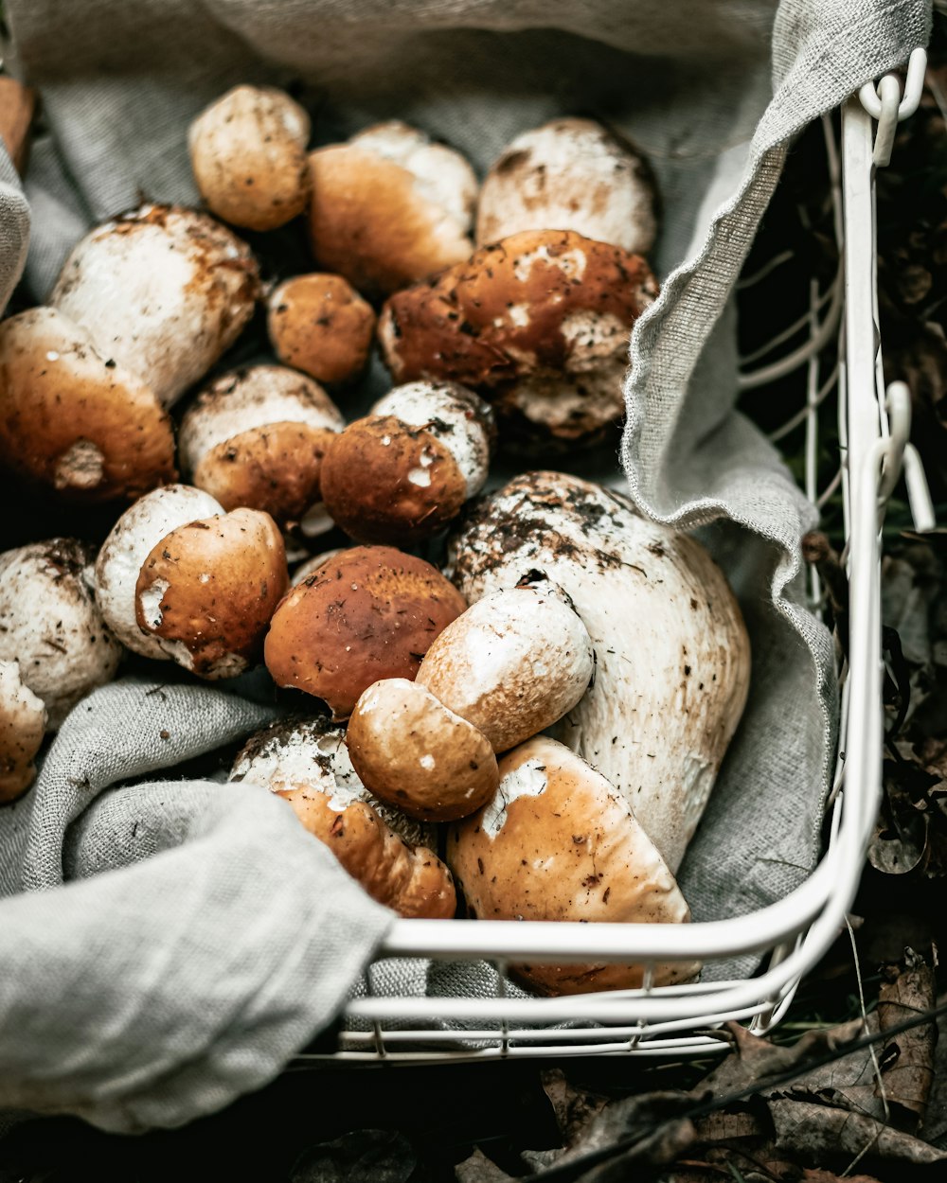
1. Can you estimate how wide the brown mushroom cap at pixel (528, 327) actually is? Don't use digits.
Nine centimetres.
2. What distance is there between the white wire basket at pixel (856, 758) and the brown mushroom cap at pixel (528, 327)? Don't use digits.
Twenty-one centimetres.
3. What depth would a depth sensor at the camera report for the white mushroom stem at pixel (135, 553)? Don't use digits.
Fifty centimetres.
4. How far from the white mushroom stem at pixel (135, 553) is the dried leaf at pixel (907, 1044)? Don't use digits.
Thirty-one centimetres.
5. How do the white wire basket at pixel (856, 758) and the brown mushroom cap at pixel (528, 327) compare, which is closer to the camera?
The white wire basket.
